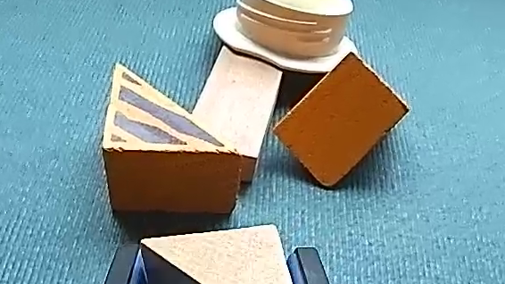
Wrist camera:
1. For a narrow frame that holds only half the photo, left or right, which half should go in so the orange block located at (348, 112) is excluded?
left
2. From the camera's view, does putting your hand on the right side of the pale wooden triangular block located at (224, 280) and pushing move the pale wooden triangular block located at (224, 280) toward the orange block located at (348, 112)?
no
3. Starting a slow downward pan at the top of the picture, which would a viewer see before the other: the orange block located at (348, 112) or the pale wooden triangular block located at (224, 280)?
the orange block
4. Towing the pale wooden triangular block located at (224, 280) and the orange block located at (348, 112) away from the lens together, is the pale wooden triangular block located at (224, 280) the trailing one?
yes
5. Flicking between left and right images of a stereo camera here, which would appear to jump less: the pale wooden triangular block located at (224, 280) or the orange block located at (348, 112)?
the orange block
